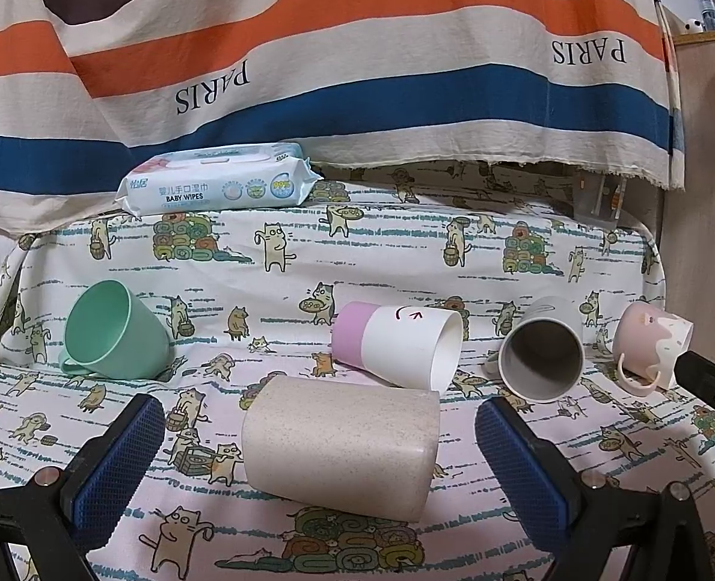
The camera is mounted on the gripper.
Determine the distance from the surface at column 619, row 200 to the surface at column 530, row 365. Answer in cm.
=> 29 cm
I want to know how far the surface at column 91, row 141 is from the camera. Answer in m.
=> 0.32 m
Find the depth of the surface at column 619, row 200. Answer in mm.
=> 425 mm
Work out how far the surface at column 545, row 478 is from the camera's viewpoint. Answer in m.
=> 0.07 m
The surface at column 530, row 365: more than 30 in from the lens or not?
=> Nope
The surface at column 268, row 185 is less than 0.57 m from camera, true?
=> Yep
